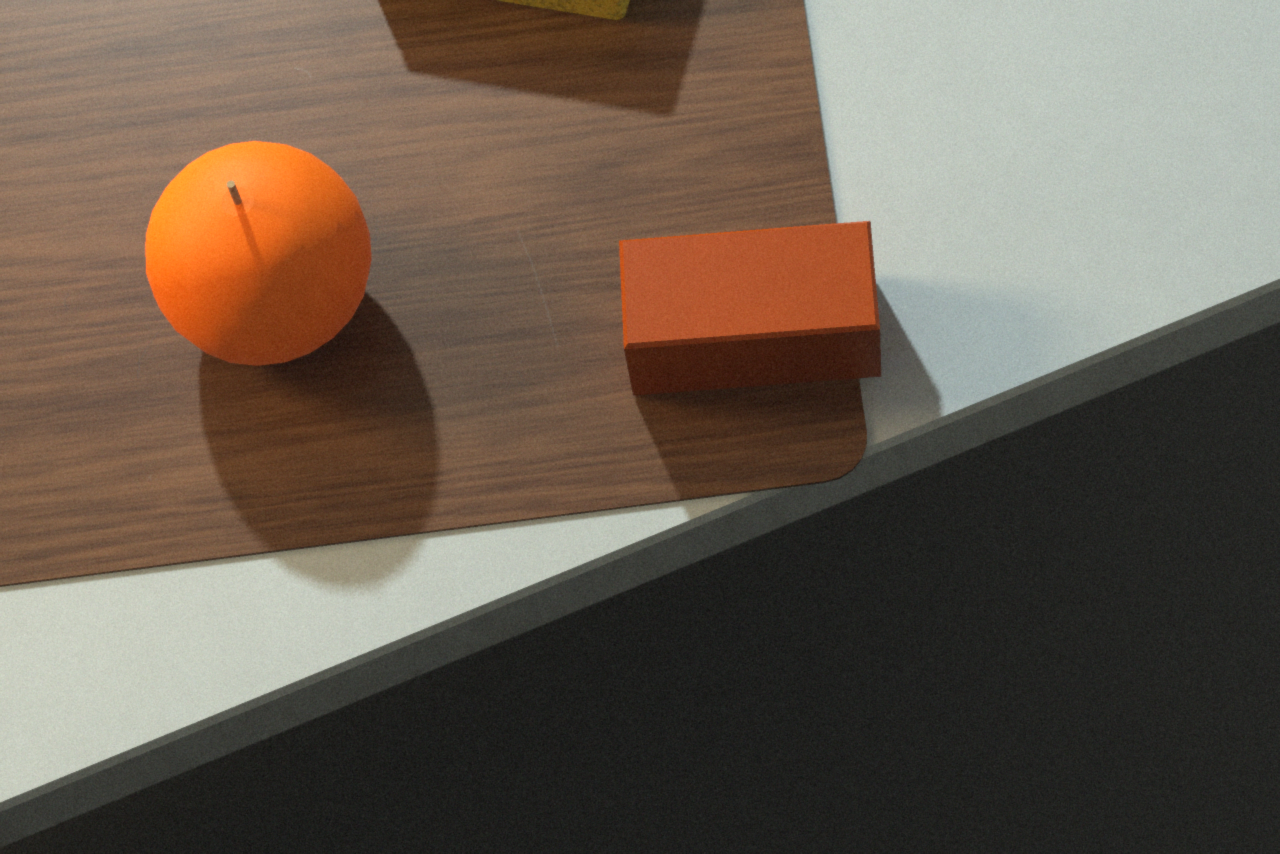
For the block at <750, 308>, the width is 4.7 cm.
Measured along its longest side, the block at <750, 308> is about 7.5 cm.
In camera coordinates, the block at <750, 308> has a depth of 90.4 cm.
